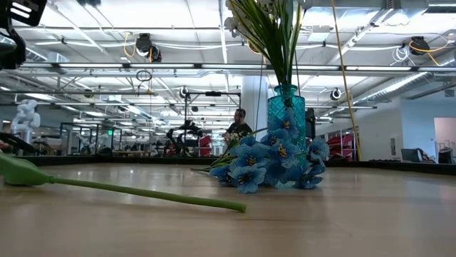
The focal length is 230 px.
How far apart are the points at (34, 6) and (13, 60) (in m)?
0.31
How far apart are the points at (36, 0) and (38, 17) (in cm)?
2.5
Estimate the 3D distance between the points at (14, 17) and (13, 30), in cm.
31.2
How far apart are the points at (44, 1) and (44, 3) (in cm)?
0.3
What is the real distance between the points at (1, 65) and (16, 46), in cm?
7.3
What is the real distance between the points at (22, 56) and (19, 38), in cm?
4.6
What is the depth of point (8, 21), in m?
0.53
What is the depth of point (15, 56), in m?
0.56
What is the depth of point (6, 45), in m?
0.55
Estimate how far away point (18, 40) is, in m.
0.56
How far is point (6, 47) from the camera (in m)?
0.54
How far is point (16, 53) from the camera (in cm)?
56.9
